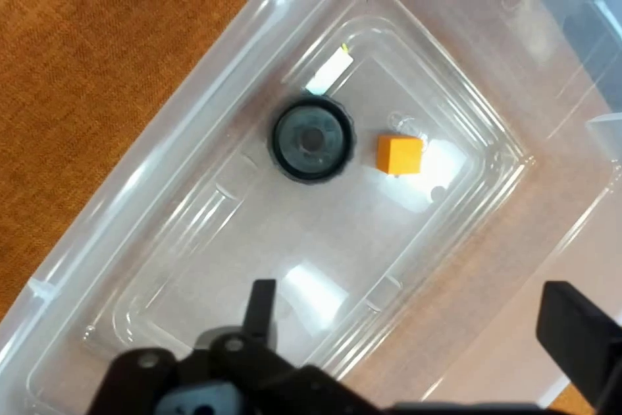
Can you estimate how wide the black nut actually is (mm)? Just the number.
=> 58
Kindly provide the distance between the storage box at pixel (268, 244) and the black nut at pixel (324, 158). (Unit: mm) Just the number.
=> 79
Report the depth value at the orange cube. (Unit: mm) Just the number.
=> 341
